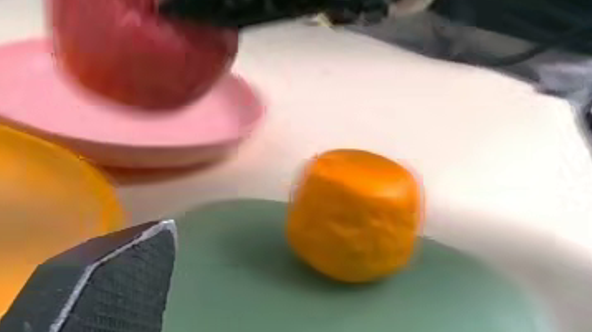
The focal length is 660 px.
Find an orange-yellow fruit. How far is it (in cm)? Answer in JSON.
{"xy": [356, 210], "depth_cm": 30.7}
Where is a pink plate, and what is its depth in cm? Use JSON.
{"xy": [15, 78], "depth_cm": 43.3}
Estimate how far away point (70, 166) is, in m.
0.344
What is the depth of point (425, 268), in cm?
36.6
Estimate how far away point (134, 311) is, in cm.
8.3
